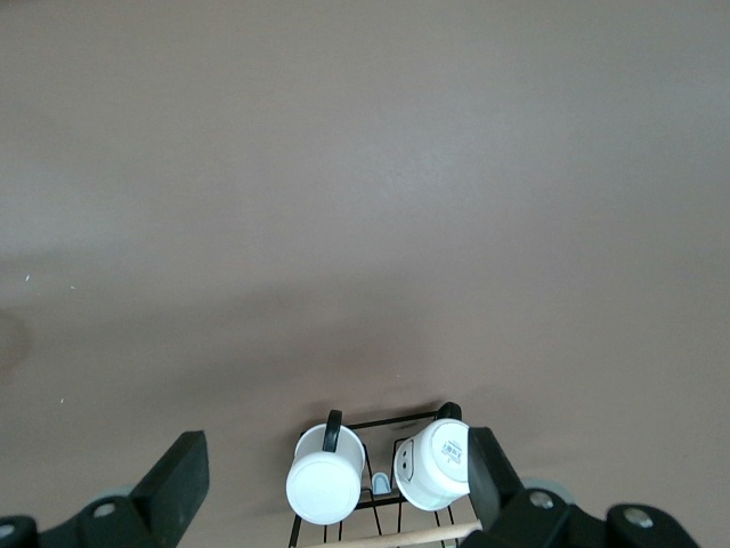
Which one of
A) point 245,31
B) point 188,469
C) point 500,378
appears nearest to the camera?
point 188,469

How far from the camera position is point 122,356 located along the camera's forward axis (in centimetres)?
64.3

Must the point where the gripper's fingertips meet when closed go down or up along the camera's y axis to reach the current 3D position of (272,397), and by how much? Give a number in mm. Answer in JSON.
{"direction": "down", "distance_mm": 121}

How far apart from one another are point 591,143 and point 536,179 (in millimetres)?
89

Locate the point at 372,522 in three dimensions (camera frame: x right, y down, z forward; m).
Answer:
(0.007, 0.384, 0.683)

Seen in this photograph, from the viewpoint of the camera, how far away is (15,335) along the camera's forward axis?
0.636 meters

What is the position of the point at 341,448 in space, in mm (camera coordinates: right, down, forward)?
(-33, 214, 547)

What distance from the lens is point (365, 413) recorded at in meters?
0.659

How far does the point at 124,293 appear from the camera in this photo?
2.062 ft

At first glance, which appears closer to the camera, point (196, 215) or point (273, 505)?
point (196, 215)

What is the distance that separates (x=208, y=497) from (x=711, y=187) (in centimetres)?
86.6

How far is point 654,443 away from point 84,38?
3.266 ft

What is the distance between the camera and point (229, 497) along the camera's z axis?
26.69 inches

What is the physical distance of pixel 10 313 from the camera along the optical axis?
2.067 feet

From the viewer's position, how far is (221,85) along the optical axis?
0.587 metres

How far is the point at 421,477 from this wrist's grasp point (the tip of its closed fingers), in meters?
0.415

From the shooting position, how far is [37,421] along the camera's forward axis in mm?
657

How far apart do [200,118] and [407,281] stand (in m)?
0.361

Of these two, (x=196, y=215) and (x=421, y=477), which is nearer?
(x=421, y=477)

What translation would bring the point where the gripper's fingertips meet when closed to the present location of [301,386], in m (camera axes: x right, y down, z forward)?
(-0.087, 0.104, 0.488)

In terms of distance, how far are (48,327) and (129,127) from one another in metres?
0.312

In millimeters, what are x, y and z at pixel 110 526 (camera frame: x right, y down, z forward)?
(-57, 56, 97)

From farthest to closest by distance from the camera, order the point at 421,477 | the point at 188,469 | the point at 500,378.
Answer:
1. the point at 500,378
2. the point at 421,477
3. the point at 188,469

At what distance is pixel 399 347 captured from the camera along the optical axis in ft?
2.113

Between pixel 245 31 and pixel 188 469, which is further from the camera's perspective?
pixel 245 31

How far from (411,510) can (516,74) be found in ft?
2.138

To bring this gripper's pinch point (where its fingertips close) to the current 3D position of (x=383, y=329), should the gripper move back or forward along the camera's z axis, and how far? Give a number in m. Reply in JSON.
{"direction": "forward", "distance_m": 0.476}
